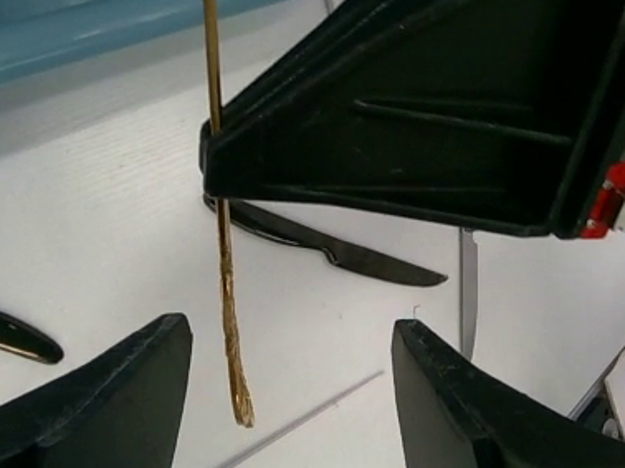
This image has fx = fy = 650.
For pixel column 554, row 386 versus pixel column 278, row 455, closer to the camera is pixel column 278, row 455.
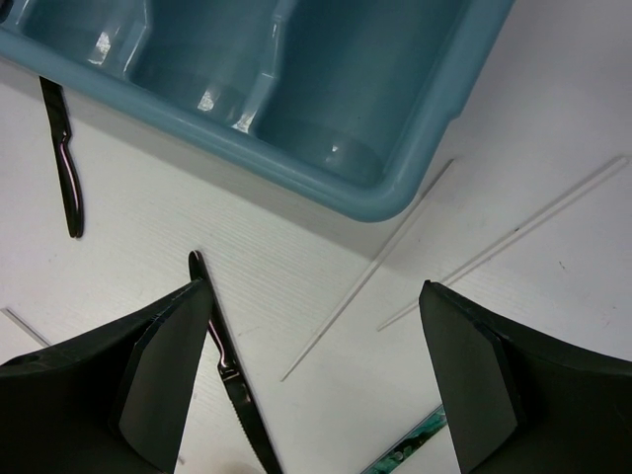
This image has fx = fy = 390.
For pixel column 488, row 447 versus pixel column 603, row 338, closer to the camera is pixel column 488, row 447.
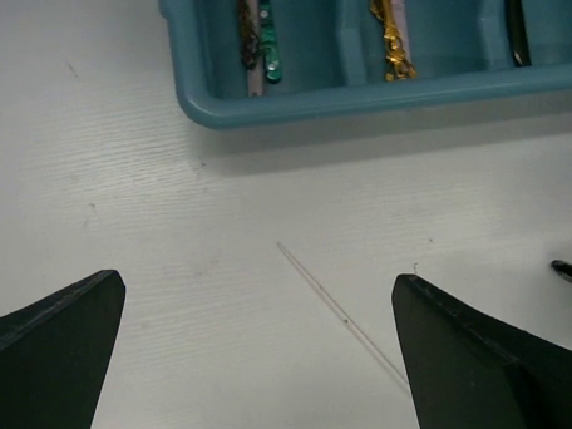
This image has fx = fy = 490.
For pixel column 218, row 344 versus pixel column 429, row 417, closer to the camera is pixel column 429, row 417.
